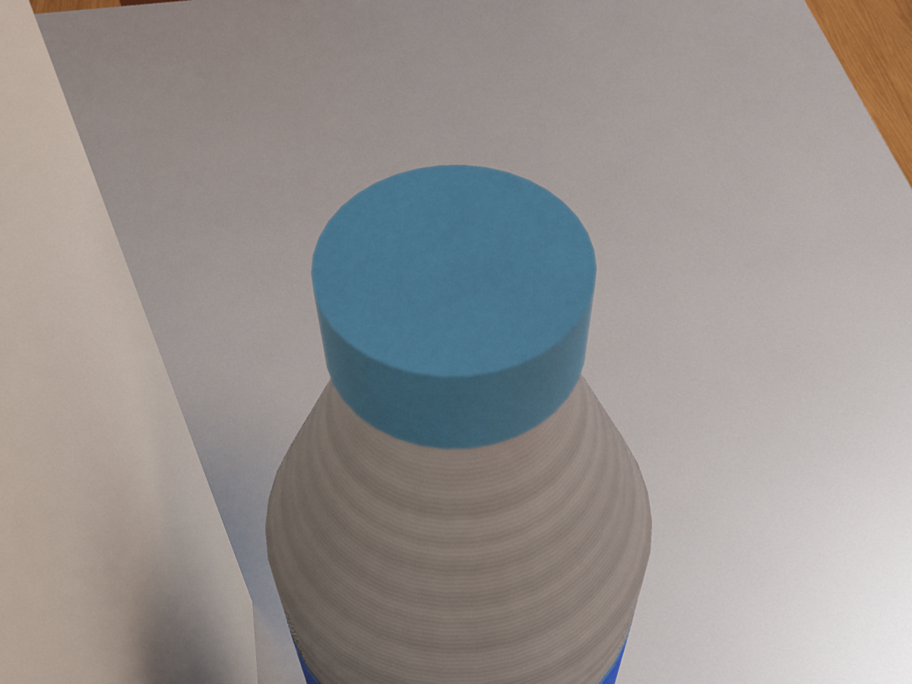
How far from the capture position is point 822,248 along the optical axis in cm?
35.0

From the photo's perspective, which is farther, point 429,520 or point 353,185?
point 353,185

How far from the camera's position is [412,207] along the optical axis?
0.119 metres

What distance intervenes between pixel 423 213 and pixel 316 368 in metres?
0.209

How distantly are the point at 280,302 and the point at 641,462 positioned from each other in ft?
0.401

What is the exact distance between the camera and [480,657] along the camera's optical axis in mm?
135

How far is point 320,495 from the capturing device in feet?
0.440

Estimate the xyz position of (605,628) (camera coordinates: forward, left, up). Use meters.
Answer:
(0.142, -0.020, -0.038)

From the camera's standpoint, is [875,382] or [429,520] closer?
[429,520]

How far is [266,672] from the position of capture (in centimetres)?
26.5

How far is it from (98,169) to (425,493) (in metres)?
0.292

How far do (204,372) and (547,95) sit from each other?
0.167 m

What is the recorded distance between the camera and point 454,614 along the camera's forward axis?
131mm

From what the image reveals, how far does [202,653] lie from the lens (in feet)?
0.630

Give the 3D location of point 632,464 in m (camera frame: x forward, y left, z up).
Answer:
(0.152, -0.025, -0.017)

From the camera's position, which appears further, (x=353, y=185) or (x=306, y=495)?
(x=353, y=185)

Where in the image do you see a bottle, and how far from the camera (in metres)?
(457, 448), 0.115 metres

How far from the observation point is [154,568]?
0.162 metres
